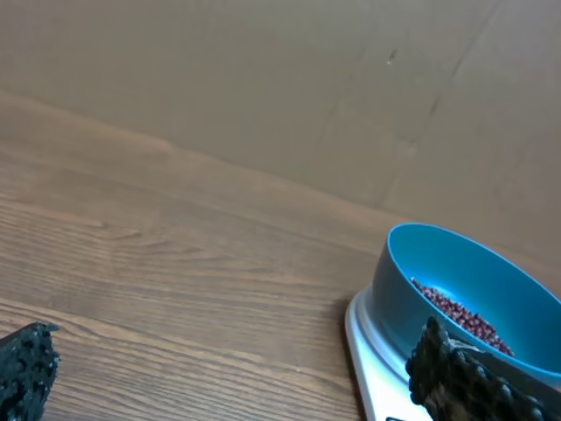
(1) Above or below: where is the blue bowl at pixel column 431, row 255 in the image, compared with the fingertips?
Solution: above
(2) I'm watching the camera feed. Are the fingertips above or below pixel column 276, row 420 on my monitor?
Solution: above
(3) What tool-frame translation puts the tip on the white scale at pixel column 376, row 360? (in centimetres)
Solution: right 11.2 centimeters, down 17.6 centimeters, forward 15.6 centimeters
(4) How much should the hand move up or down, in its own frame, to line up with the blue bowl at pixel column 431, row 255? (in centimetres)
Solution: down 13.8 centimeters
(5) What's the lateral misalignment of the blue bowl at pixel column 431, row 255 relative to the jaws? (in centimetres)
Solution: right 19.4 centimeters
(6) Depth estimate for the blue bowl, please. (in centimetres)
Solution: 38.6 centimeters
